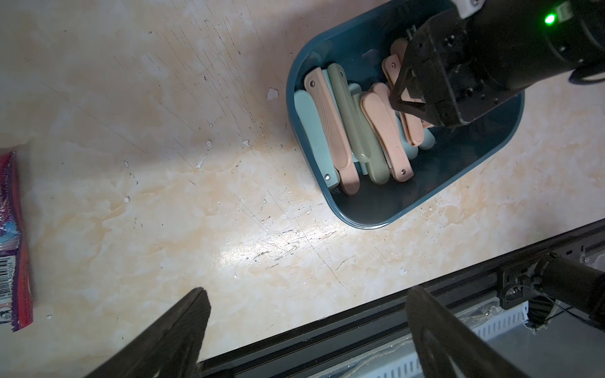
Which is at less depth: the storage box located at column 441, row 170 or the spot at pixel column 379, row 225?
spot at pixel column 379, row 225
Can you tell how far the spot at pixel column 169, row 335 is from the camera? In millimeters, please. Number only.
76
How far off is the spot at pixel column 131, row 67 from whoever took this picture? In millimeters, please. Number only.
186
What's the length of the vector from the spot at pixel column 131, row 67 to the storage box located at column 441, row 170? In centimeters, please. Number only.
31.5
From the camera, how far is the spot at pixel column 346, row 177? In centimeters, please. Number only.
23.6
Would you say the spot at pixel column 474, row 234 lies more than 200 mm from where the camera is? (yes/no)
Yes.
